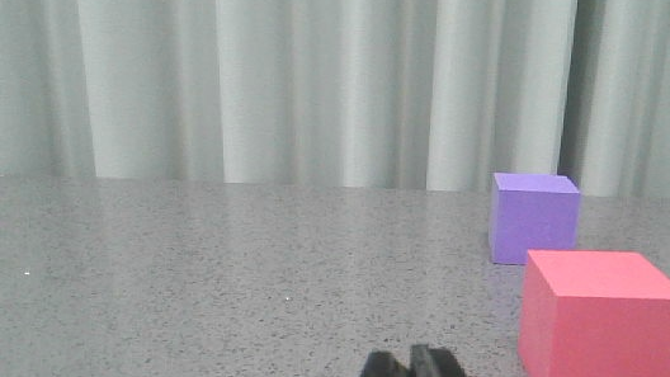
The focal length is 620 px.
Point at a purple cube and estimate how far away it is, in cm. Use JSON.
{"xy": [534, 207], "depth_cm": 46.4}
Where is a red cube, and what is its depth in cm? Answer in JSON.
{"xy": [604, 316], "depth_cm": 27.5}
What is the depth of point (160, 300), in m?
0.395
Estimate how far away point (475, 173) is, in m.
0.715
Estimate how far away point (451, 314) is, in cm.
38.9
